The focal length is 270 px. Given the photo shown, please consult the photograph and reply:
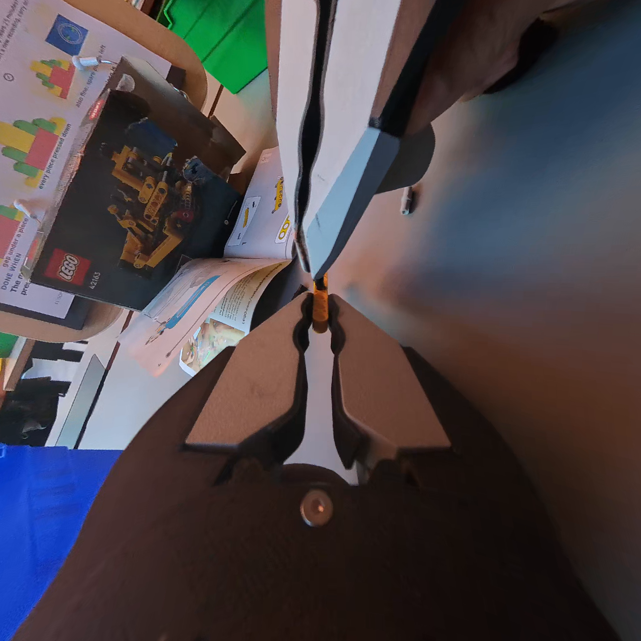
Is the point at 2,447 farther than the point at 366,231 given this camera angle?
Yes

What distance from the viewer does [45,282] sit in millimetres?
179

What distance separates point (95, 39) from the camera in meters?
0.258

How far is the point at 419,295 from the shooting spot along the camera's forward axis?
138mm

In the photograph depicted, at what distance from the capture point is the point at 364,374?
0.084 meters

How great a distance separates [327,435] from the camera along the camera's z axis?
14.9 centimetres

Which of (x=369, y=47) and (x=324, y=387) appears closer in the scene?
(x=369, y=47)

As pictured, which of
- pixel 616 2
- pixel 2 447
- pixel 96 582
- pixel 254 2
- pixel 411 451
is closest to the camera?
pixel 96 582

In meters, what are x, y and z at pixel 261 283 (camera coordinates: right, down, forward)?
(-0.042, -0.027, 0.195)

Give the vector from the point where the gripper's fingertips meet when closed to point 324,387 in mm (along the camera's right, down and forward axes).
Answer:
(3, 54, 6)

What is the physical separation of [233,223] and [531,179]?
0.247m

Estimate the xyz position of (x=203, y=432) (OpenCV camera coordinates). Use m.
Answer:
(-0.029, 0.028, 0.067)

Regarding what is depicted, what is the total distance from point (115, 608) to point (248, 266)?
17.6 cm

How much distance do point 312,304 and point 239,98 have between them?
15.84 inches

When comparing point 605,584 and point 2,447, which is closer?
point 605,584

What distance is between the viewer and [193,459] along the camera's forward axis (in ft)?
0.202

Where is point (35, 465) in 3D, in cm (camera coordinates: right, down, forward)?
(-22.6, 11.5, 21.3)

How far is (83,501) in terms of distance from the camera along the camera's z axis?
20.0cm

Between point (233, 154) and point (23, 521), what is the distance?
342mm

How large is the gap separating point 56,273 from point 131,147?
105 millimetres

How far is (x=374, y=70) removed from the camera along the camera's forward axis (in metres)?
0.074

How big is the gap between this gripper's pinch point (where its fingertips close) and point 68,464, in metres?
0.266

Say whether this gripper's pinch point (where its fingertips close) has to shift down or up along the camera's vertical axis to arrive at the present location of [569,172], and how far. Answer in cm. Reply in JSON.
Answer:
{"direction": "up", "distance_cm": 4.7}

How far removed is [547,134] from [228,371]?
0.557 ft

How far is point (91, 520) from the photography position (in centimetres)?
5.1

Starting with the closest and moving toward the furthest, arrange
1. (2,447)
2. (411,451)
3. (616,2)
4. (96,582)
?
(96,582)
(411,451)
(616,2)
(2,447)

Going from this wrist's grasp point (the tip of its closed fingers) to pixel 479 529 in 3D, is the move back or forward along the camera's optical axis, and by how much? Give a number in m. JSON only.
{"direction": "back", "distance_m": 0.105}
